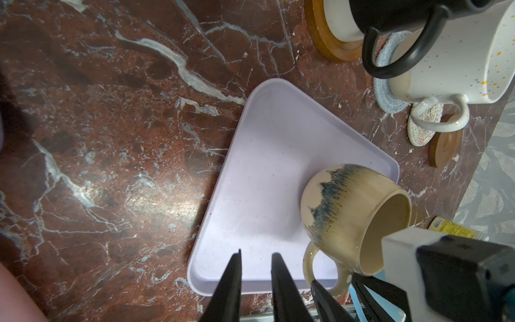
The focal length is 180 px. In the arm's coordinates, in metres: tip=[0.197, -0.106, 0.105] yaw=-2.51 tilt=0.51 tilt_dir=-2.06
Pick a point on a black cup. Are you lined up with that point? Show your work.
Black cup: at (379, 16)
Going straight down, the gripper lands at: (212, 196)
Offset right in the picture ≈ 0.133 m
Offset up in the picture ≈ 0.143 m
Picture right, in the arm's axes = (cos(yaw), sin(yaw)) = (cos(-2.51), sin(-2.51)) = (-0.807, -0.590)
Picture up, in the arm's axes = (-sin(yaw), cos(yaw)) = (0.590, -0.807)
Move = offset right · picture right + offset up · picture up = 0.133 · (-0.807, -0.590) + 0.143 · (0.590, -0.807) = (-0.023, -0.194) m
New position = tip + move = (0.197, -0.106) + (-0.023, -0.194) = (0.174, -0.300) m
Length of the move = √((-0.023)² + (-0.194)²) = 0.195 m
Lined up (within 0.02 m)? 0.195 ≥ 0.02, so no
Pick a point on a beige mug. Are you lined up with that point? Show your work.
Beige mug: at (355, 206)
Going straight down, the gripper lands at: (212, 196)
Offset right in the picture ≈ 0.108 m
Offset up in the picture ≈ -0.003 m
Picture right, in the arm's axes = (cos(yaw), sin(yaw)) = (cos(-2.51), sin(-2.51)) = (-0.807, -0.590)
Picture up, in the arm's axes = (-sin(yaw), cos(yaw)) = (0.590, -0.807)
Move = offset right · picture right + offset up · picture up = 0.108 · (-0.807, -0.590) + (-0.003) · (0.590, -0.807) = (-0.089, -0.061) m
New position = tip + move = (0.197, -0.106) + (-0.089, -0.061) = (0.108, -0.167) m
Length of the move = √((-0.089)² + (-0.061)²) = 0.108 m
Lined up (within 0.02 m)? 0.108 ≥ 0.02, so no
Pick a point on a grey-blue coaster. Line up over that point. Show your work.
Grey-blue coaster: at (390, 104)
Going straight down, the gripper lands at: (212, 196)
Offset right in the picture ≈ 0.274 m
Offset up in the picture ≈ 0.082 m
Picture right, in the arm's axes = (cos(yaw), sin(yaw)) = (cos(-2.51), sin(-2.51)) = (-0.807, -0.590)
Picture up, in the arm's axes = (-sin(yaw), cos(yaw)) = (0.590, -0.807)
Move = offset right · picture right + offset up · picture up = 0.274 · (-0.807, -0.590) + 0.082 · (0.590, -0.807) = (-0.173, -0.228) m
New position = tip + move = (0.197, -0.106) + (-0.173, -0.228) = (0.024, -0.334) m
Length of the move = √((-0.173)² + (-0.228)²) = 0.286 m
Lined up already (within 0.02 m)? 0.286 ≥ 0.02, so no
